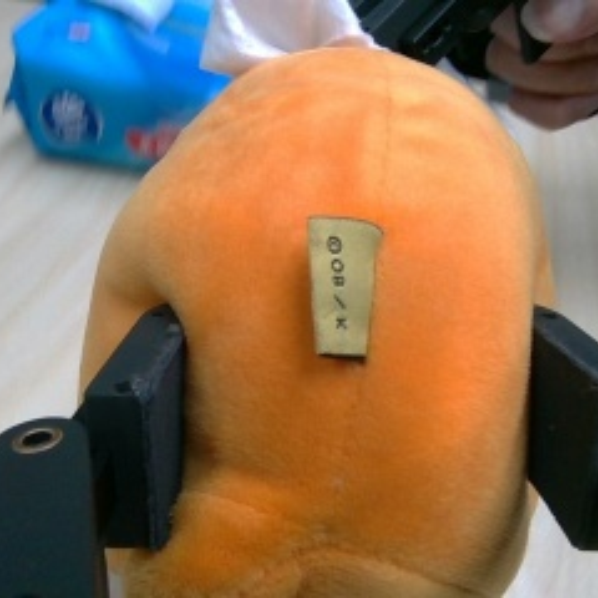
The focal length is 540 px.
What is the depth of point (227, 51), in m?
0.125
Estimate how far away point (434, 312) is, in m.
0.074
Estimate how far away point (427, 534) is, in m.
0.072
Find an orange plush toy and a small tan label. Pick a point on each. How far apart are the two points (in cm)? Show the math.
Orange plush toy: pixel (320, 325), depth ≈ 7.4 cm
Small tan label: pixel (342, 287), depth ≈ 7.5 cm
Difference in the image plane ≈ 0.6 cm
Depth difference = 7.5 - 7.4 = 0.1 cm
Straight-line distance = sqrt(difference in the image plane^2 + depth difference^2) = sqrt(0.6^2 + 0.1^2) = 0.6 cm
